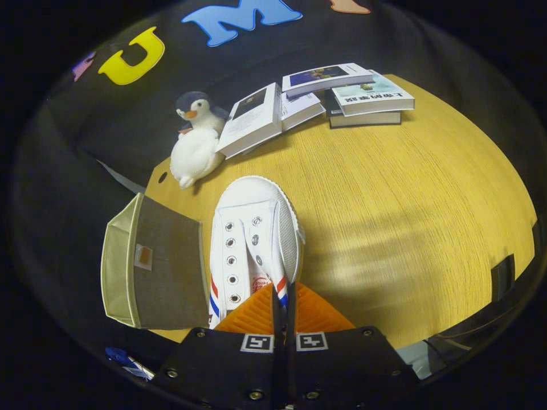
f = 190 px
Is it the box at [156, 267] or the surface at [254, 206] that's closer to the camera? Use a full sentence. Comparing how far the box at [156, 267] and the surface at [254, 206] are from the camera, the nearer is the surface at [254, 206].
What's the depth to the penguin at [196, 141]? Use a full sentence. The estimated depth of the penguin at [196, 141] from the camera is 43.6 cm.
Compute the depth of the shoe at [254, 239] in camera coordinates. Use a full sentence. The shoe at [254, 239] lies at roughly 14.9 cm from the camera.
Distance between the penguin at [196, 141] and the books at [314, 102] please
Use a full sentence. Going straight from the penguin at [196, 141] to the books at [314, 102] covers 31.2 cm.
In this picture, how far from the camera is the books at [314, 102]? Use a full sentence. In camera coordinates, the books at [314, 102] has a depth of 36.4 cm.
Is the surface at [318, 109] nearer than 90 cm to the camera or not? yes
